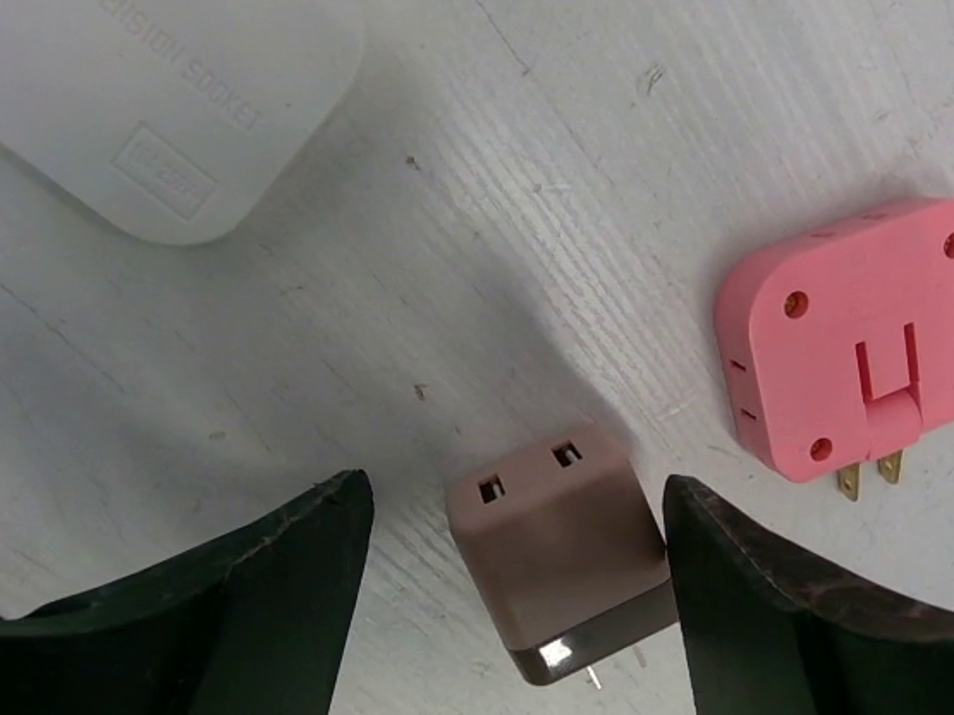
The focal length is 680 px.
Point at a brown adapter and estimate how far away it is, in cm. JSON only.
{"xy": [556, 531], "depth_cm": 13.7}
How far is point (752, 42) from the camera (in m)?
0.141
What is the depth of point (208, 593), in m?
0.080
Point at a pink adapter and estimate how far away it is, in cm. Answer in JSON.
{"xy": [862, 325], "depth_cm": 14.9}
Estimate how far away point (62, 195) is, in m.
0.122
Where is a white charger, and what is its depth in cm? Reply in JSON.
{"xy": [162, 102], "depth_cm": 10.8}
